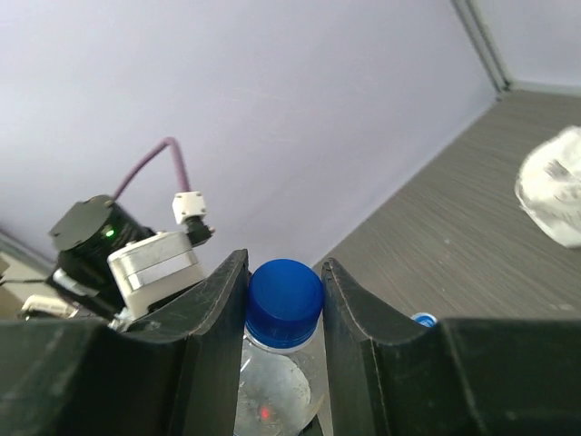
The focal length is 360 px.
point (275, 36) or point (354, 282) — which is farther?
point (275, 36)

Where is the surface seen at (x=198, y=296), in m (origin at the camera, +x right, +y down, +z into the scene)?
(-0.025, 0.021, 0.094)

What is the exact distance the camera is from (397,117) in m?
0.812

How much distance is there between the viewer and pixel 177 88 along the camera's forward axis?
0.695 m

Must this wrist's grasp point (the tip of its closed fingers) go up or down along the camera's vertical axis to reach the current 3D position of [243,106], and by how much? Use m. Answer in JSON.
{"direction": "up", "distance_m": 0.247}

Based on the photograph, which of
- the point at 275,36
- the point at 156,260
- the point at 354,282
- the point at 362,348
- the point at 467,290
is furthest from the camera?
the point at 275,36

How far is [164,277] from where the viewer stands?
231 millimetres

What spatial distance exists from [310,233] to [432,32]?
0.522 meters

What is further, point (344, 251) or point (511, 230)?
point (344, 251)

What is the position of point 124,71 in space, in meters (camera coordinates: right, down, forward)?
(-0.315, -0.275, 0.664)

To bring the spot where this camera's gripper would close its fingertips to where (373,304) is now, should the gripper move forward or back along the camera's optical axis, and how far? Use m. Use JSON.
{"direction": "back", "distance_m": 0.059}

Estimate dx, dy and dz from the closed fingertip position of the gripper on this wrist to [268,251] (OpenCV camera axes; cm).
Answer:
(-5.6, 6.5, 73.6)

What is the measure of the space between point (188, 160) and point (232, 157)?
0.094 m

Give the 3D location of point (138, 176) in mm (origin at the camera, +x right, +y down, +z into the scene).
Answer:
(-324, -86, 748)

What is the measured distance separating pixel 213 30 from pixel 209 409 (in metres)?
0.721

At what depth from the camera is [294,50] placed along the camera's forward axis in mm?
710

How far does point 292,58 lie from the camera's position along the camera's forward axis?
28.17 inches

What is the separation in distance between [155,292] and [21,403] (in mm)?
213

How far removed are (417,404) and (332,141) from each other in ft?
2.580

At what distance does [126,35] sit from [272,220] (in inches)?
18.64

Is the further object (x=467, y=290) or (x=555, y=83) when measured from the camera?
(x=555, y=83)

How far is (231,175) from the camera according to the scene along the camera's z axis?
0.790 metres

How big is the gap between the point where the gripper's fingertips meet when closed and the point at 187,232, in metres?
0.106

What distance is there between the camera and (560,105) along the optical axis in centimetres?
64.2

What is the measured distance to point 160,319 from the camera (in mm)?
79

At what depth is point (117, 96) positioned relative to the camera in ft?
2.229

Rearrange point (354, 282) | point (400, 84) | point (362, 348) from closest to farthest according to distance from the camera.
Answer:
point (362, 348), point (354, 282), point (400, 84)
